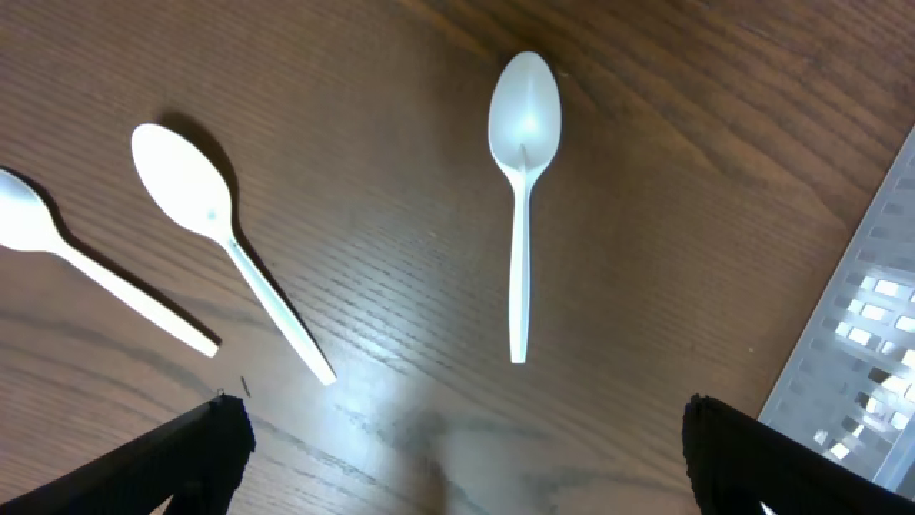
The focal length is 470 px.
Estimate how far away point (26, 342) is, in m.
0.27
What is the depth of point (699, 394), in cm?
28.0
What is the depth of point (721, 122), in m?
0.25
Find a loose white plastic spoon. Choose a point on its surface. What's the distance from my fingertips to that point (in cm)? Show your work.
Where the fingertips would meet: pixel (455, 422), depth: about 9.5 cm
Loose white plastic spoon: pixel (521, 200), depth: about 25.3 cm
Forward = object depth - fingertip depth = 25.3 - 9.5 = 15.8 cm
Right of the fingertips: about 3.4 cm
Down from the fingertips: about -6.5 cm
Straight-line distance = sqrt(forward^2 + right^2 + down^2) = sqrt(15.8^2 + 3.4^2 + (-6.5)^2) = 17.4 cm
